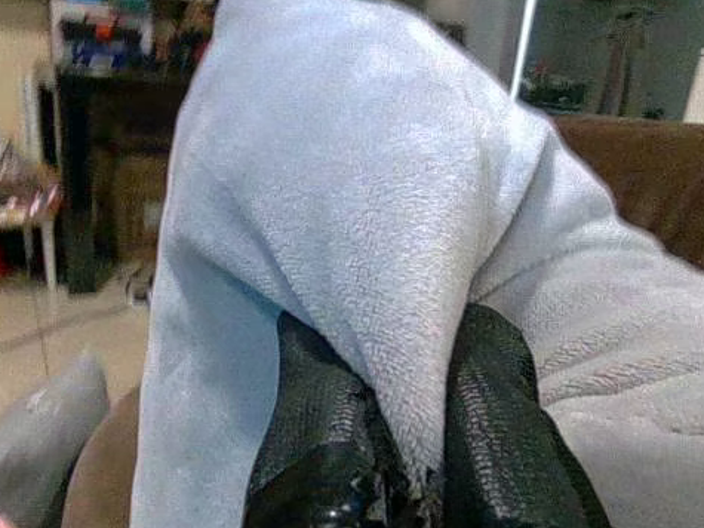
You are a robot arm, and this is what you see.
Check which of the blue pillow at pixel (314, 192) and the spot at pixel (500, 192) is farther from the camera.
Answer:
spot at pixel (500, 192)
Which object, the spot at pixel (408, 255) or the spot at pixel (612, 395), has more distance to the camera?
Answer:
spot at pixel (612, 395)
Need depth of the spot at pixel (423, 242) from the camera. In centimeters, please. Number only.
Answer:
7.2
